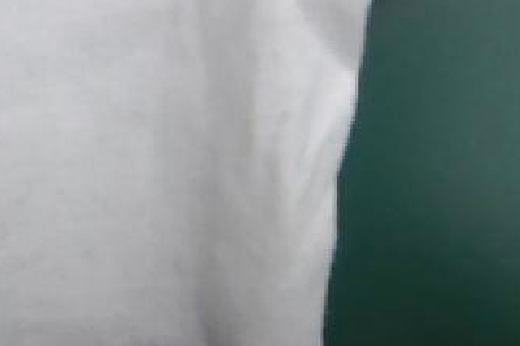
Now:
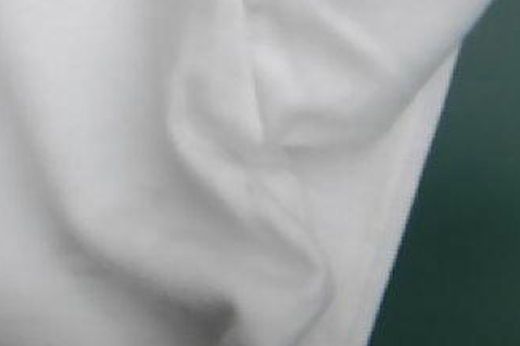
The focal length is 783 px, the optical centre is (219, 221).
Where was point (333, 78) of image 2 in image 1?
out of view
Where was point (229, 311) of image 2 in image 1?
out of view
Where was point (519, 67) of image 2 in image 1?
out of view
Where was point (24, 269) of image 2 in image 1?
out of view
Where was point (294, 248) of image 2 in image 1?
out of view
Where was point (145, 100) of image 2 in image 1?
out of view
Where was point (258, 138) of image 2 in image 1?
out of view
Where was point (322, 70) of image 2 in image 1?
out of view
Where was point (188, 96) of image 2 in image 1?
out of view
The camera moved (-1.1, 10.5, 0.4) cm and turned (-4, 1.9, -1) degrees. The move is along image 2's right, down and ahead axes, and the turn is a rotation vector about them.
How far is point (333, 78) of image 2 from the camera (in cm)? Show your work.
Same point in image 1: out of view, so can't triangulate
Depth ≈ 12.4 cm
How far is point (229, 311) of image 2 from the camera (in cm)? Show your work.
Same point in image 1: out of view, so can't triangulate
Depth ≈ 12.9 cm
